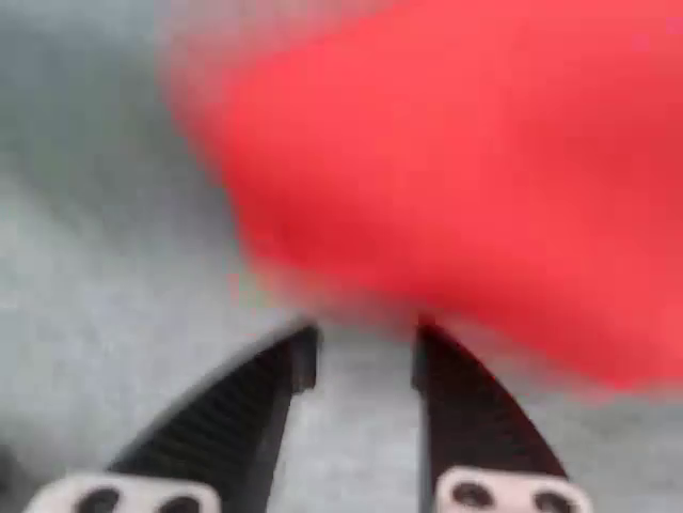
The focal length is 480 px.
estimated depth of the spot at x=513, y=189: 130 mm.
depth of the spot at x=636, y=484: 173 mm.
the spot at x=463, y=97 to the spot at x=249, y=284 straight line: 78 mm.
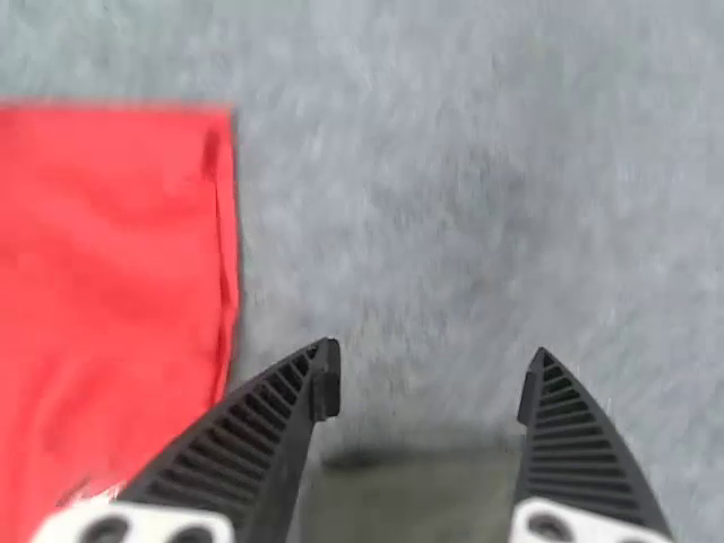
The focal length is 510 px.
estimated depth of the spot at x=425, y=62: 253 mm.
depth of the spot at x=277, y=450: 94 mm.
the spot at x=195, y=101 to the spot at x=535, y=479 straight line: 210 mm.
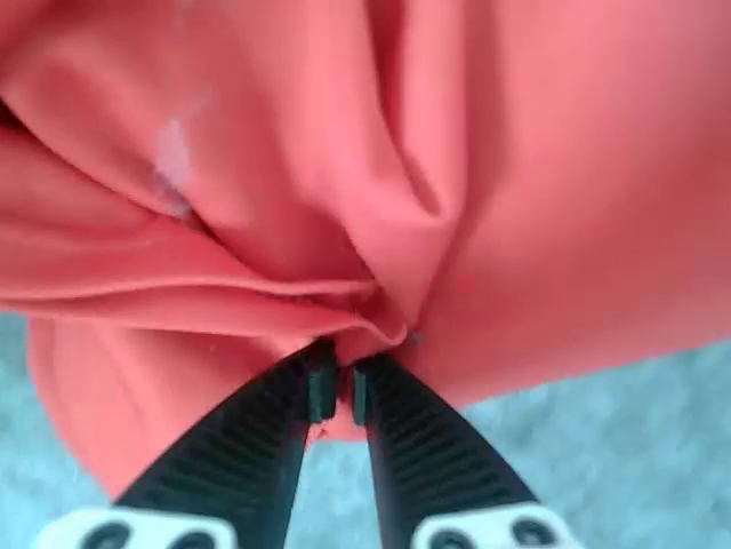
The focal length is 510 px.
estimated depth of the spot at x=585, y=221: 124 mm.
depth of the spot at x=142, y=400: 146 mm.
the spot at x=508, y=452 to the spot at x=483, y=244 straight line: 77 mm.
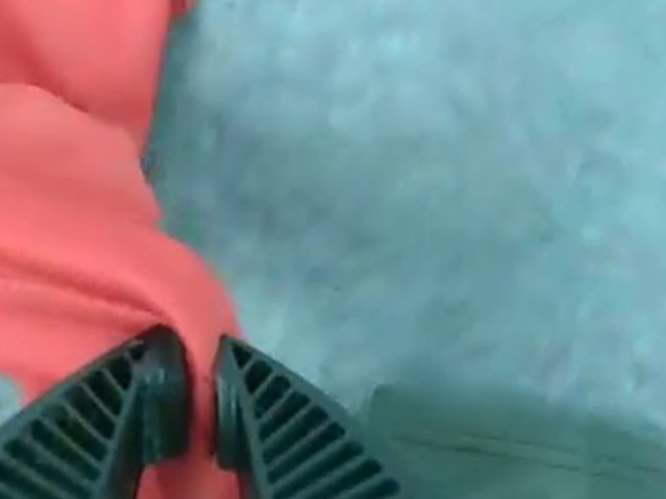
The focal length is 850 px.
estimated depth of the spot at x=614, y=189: 403 mm.
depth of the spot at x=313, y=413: 113 mm.
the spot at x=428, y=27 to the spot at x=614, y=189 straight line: 114 mm.
